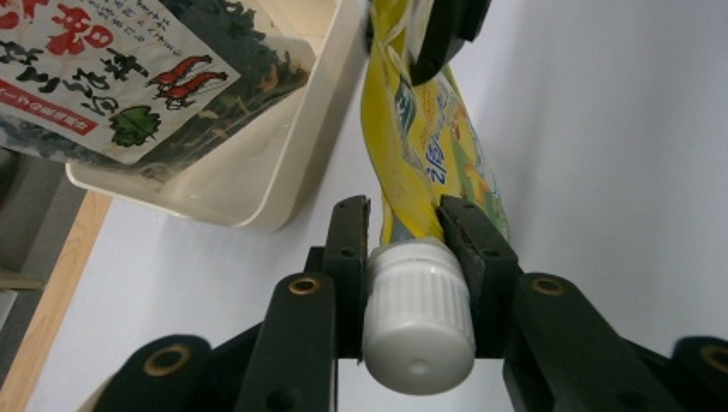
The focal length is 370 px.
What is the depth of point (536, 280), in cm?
7.3
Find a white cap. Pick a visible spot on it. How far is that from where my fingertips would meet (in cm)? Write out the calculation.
Where the fingertips would meet: pixel (396, 230), depth ~ 11.4 cm
White cap: pixel (418, 347), depth ~ 7.3 cm
Ahead = object depth - fingertip depth = 7.3 - 11.4 = -4.1 cm
Right of the fingertips ~ 0.1 cm
Down from the fingertips ~ 2.0 cm
Straight-line distance = sqrt(ahead**2 + right**2 + down**2) = sqrt((-4.1)**2 + 0.1**2 + 2.0**2) = 4.6 cm
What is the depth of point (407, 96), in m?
0.11
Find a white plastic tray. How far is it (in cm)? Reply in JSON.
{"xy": [236, 189], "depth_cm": 31.7}
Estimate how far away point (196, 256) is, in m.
0.32
